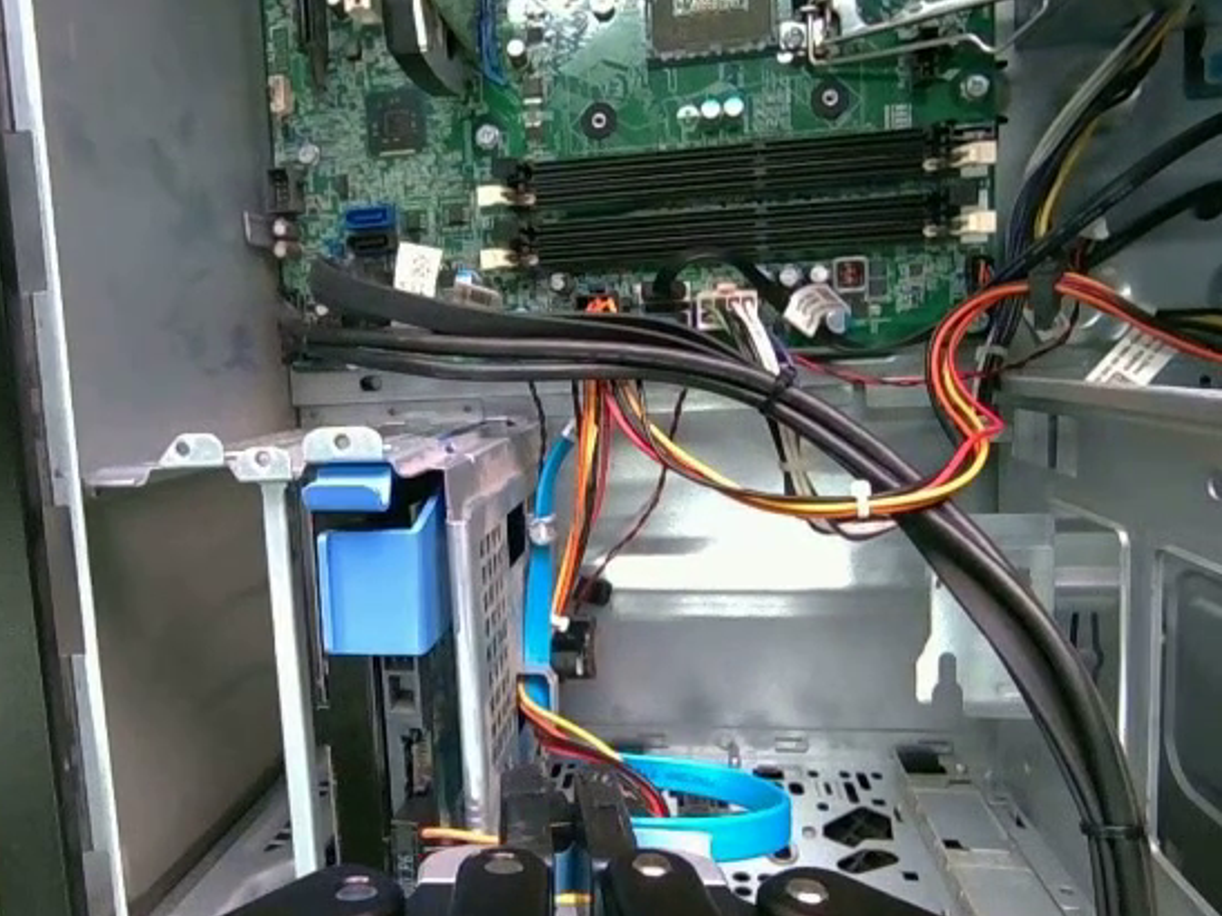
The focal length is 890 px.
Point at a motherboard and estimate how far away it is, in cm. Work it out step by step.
Pixel: (543, 108)
Opposite edges: (273, 125), (993, 125)
Span in the image = 993 − 273 = 720 px
Real span ≈ 24.0 cm
Depth = focal length × real span / span in the image = 890 × 24.0 / 720 = 29.7 cm
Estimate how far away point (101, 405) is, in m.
0.23
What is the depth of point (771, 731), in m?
0.33
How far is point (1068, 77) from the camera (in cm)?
27.8
